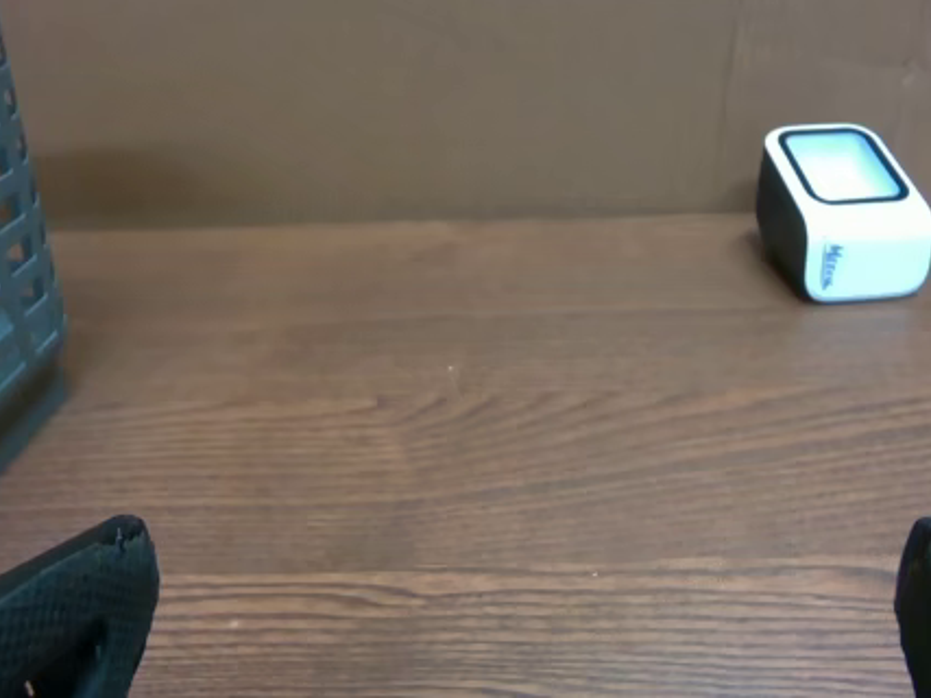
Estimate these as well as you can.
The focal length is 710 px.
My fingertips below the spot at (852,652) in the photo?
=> no
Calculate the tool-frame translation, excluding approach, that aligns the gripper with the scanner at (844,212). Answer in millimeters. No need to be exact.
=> 212 right, 75 down
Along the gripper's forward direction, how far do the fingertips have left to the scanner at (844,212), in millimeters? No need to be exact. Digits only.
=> 371
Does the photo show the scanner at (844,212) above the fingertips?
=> yes
